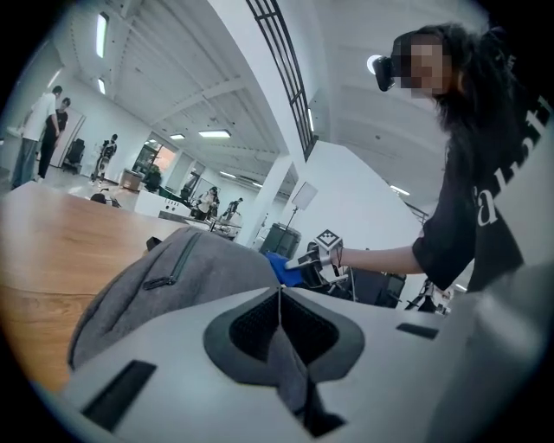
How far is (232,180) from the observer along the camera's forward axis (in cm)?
489.8

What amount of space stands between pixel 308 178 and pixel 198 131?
345.8 cm

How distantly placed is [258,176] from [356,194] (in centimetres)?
333.0

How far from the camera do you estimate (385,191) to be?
96.86 inches

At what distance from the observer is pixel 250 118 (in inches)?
80.76

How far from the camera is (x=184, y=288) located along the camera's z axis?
0.123 meters

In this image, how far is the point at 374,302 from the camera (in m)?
1.493

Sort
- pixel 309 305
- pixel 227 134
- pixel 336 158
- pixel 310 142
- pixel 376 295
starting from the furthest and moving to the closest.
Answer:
1. pixel 310 142
2. pixel 336 158
3. pixel 227 134
4. pixel 376 295
5. pixel 309 305

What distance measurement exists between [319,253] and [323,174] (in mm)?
3024

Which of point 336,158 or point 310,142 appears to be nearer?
point 336,158

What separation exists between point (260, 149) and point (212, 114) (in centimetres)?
142.0

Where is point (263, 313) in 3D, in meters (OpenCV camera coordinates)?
(-0.011, 0.065, 0.081)

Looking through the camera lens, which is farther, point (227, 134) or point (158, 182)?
point (158, 182)

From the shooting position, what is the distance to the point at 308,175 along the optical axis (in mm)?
3052

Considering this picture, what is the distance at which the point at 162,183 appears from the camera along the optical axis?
4.024 metres

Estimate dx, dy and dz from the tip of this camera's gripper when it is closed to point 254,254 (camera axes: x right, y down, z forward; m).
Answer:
(-0.069, 0.026, 0.204)

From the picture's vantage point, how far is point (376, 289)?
5.059ft

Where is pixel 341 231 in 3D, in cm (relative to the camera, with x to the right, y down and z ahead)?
(130.4, 18.5, 257.2)

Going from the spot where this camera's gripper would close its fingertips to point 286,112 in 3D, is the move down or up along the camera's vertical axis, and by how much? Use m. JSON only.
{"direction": "up", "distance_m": 1.889}

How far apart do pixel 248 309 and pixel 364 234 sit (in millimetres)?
2988

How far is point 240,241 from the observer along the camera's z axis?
237.2cm

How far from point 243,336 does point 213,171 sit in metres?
5.971

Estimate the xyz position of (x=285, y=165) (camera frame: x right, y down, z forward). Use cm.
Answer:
(12.6, -113.3, 247.1)

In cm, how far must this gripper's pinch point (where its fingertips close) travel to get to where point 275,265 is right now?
30.3

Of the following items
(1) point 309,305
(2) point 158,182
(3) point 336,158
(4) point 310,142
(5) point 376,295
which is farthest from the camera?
(2) point 158,182

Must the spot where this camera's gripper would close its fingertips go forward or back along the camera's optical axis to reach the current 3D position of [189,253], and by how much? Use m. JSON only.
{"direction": "forward", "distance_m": 0.067}

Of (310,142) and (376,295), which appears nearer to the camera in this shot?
(376,295)
